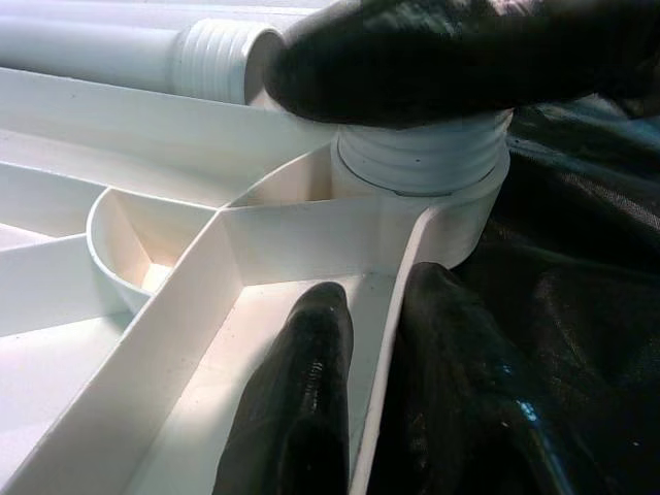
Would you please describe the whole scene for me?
Shiny black gripper fingers are positioned around the corner of a white plastic panel with raised ribs and a round ribbed fitting. Another white cylindrical piece with a ribbed, open end lies in the upper left. Dark, wrinkled material fills the right side of the view.
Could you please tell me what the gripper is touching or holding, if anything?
A white ribbed plastic piece
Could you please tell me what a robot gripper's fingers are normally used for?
They are normally used for grasping, holding and moving objects.
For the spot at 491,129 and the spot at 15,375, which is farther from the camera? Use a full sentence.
Of the spot at 491,129 and the spot at 15,375, the one farther from the camera is the spot at 15,375.
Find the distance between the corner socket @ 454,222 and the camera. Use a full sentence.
From the lens, the corner socket @ 454,222 is about 11.5 centimetres away.
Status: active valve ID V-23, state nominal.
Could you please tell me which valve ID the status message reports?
The status message reports valve ID V-23.
